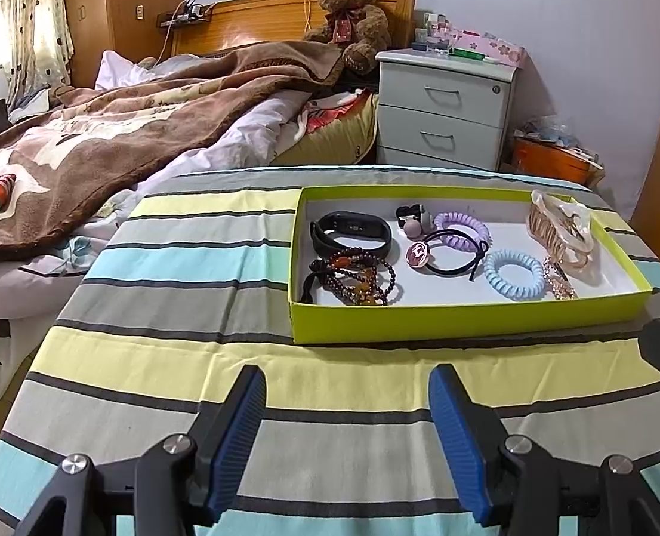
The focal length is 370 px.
1. Is it the case that point (473,172) is closer to the camera than point (440,273)? Answer in JSON.
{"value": false}
2. What's the depth to point (305,454)? In millimetres, please. Answer in JSON.
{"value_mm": 167}
3. Point (93,192): less than 200 millimeters from camera? Answer in JSON.
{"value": false}
4. Find the distance between point (423,178) and point (473,172). In millimetres, please. Answer in JSON.
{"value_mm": 76}
5. How far back from the lens is point (423,178)? In millimetres, please. Answer in JSON.
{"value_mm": 409}
6. Can you measure point (93,192) to point (440,273)? In millimetres, please. Answer in JSON.
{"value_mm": 544}
7. I want the one farther from the camera, point (617,96) or point (61,398). Answer in JSON.
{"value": "point (617,96)"}
